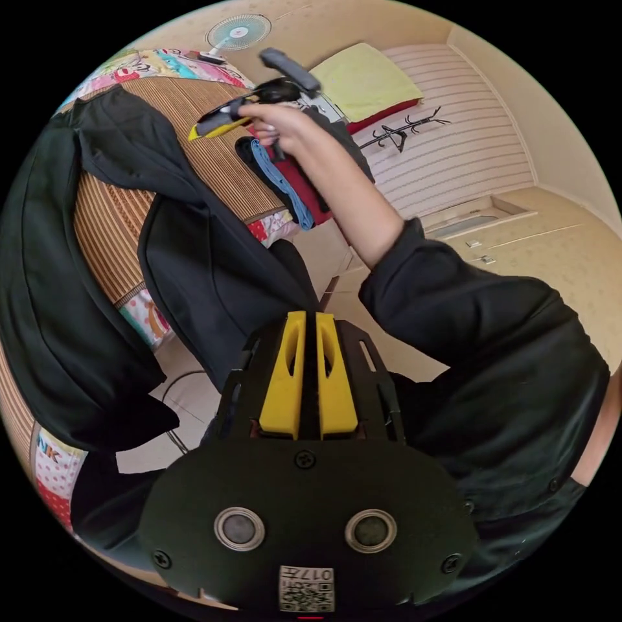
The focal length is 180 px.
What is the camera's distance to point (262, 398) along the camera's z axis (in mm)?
69

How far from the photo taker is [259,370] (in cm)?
8.0

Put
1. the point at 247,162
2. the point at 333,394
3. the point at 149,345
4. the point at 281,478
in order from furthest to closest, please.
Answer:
the point at 247,162 > the point at 149,345 > the point at 333,394 > the point at 281,478

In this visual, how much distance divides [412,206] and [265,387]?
2.76 meters

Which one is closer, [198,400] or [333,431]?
[333,431]

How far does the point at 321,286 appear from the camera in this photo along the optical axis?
1.90 meters

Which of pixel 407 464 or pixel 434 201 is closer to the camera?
pixel 407 464

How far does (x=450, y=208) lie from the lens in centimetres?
172.2

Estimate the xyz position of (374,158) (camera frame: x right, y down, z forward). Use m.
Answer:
(0.752, -1.943, 1.666)

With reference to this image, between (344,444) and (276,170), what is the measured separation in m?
0.63

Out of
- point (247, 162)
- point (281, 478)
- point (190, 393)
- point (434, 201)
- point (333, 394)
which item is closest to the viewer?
point (281, 478)

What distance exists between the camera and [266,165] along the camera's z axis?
432mm

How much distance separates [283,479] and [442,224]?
2744 mm

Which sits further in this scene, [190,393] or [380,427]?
[190,393]

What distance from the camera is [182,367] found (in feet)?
2.35

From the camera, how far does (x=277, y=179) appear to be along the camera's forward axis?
0.46 metres

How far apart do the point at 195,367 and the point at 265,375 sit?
908 mm

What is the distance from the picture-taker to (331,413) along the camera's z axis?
6.5cm

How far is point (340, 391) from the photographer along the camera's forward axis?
0.07 metres

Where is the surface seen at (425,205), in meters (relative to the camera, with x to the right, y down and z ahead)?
(1.479, -1.470, 1.871)

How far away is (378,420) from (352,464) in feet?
0.07

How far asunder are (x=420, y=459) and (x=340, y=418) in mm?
33

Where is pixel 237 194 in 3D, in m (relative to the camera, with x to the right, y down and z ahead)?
(-0.196, -0.319, 0.390)
